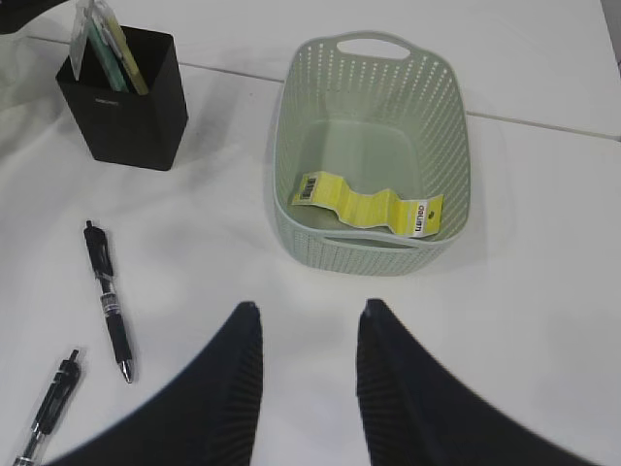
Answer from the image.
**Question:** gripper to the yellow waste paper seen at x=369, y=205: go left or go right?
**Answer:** right

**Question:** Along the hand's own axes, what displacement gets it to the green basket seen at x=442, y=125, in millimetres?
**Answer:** right: 131 millimeters, down: 35 millimeters and forward: 333 millimeters

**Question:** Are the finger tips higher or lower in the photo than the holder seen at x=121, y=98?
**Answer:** lower

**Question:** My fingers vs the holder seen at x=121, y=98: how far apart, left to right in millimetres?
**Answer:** left: 142 millimeters

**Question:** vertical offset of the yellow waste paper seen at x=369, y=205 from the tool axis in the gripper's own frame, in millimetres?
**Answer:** down: 103 millimeters

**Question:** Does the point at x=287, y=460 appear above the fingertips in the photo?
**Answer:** no

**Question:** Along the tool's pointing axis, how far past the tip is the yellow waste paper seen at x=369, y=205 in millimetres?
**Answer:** about 307 millimeters

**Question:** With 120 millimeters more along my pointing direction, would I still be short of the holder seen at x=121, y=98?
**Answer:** yes

